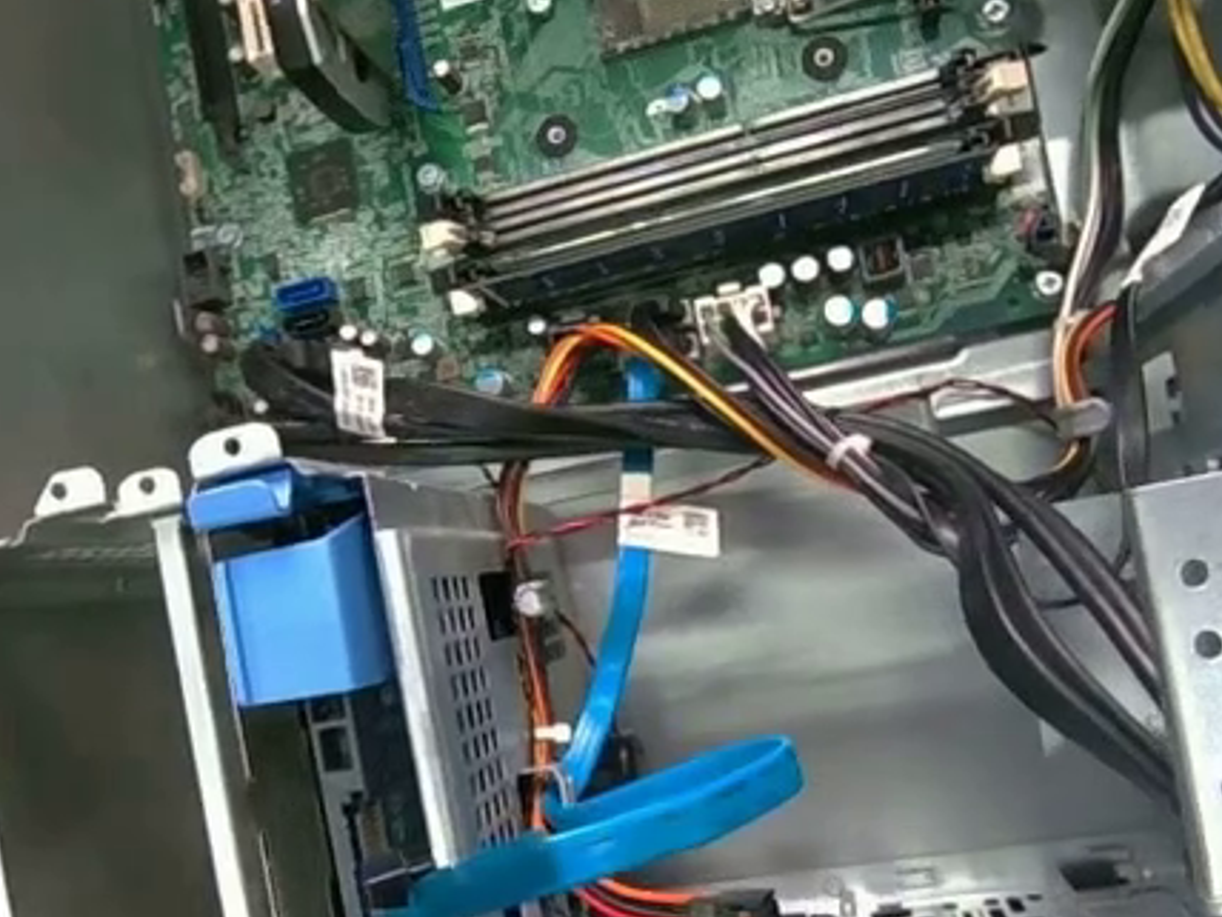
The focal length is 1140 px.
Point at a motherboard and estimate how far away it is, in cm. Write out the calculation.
Pixel: (481, 118)
Endpoints: (174, 150), (1031, 98)
Span in the image = sqrt((1031 - 174)^2 + (150 - 98)^2) = 859 px
Actual span ≈ 24.8 cm
Depth = focal length * actual span / span in the image = 1140 * 24.8 / 859 = 32.9 cm
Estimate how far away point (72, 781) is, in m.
0.254
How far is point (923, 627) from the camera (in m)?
0.320
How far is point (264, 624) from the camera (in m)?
0.197
